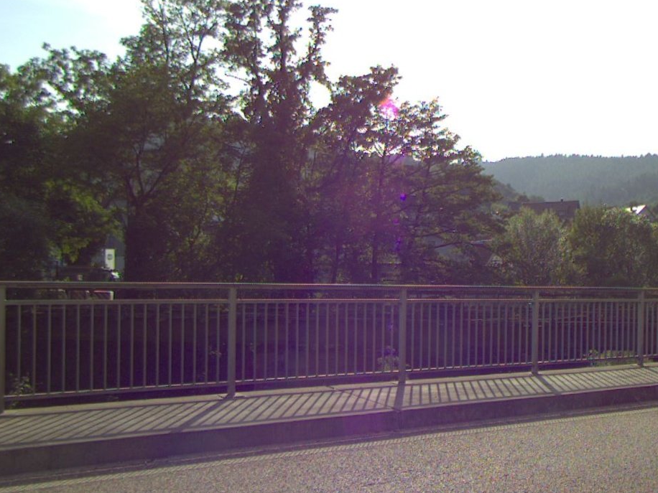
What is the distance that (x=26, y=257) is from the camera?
2872cm

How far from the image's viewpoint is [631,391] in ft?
28.6

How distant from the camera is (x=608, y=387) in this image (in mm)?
8562

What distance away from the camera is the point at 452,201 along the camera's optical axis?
4075 cm

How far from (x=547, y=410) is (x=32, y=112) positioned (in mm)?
35193

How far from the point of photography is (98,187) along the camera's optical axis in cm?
3575

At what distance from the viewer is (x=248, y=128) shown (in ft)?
138

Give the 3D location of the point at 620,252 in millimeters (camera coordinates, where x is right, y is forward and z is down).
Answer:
(26183, 61411, 457)

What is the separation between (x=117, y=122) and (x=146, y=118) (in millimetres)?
1398

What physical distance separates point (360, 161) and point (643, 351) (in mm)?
31519

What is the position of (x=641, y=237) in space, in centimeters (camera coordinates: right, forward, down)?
(2866, 6266, -77)

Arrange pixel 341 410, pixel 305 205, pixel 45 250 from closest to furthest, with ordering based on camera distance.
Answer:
pixel 341 410
pixel 45 250
pixel 305 205

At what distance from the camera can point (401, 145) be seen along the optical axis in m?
43.5

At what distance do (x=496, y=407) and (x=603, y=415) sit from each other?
117cm

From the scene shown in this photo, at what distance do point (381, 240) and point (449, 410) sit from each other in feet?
113

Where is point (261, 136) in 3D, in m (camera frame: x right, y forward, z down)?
(-3.66, 40.66, -5.93)

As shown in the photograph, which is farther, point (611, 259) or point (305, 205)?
point (611, 259)

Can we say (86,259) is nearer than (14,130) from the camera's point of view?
No

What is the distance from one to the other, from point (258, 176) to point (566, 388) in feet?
97.8

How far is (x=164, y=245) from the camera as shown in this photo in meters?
40.8

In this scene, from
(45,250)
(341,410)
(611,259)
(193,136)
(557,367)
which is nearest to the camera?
(341,410)

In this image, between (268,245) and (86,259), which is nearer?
(268,245)

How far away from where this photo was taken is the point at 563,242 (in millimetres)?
65141
